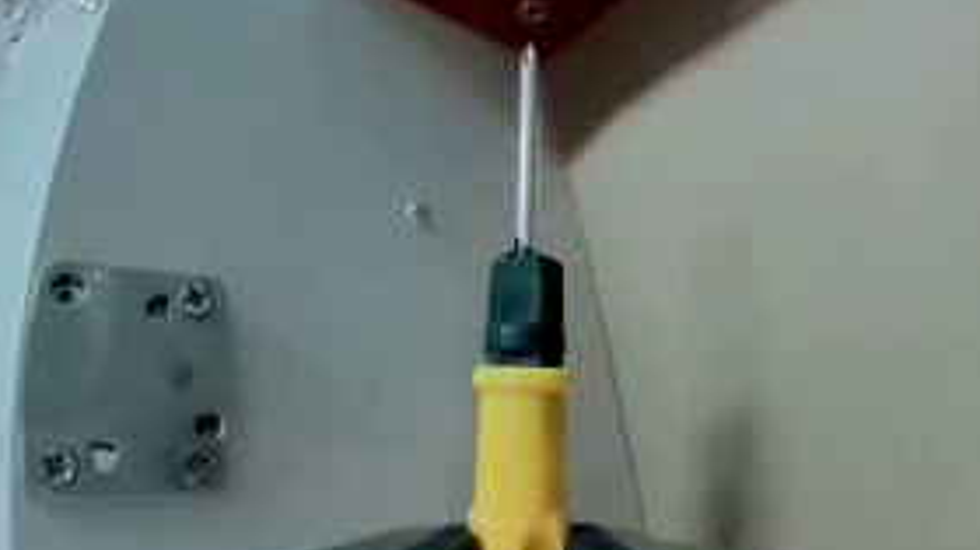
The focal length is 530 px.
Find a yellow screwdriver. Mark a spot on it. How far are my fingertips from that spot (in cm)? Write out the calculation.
Where the fingertips would meet: at (500, 536), depth ≈ 10.7 cm
Yellow screwdriver: at (516, 537), depth ≈ 10.1 cm
Forward = object depth - fingertip depth = 10.1 - 10.7 = -0.6 cm
Right of the fingertips ≈ 0.4 cm
Down from the fingertips ≈ -0.2 cm
Straight-line distance = √(forward² + right² + down²) = √((-0.6)² + 0.4² + (-0.2)²) = 0.7 cm
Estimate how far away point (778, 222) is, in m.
0.14
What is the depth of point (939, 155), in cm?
11.4
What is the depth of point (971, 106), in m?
0.11
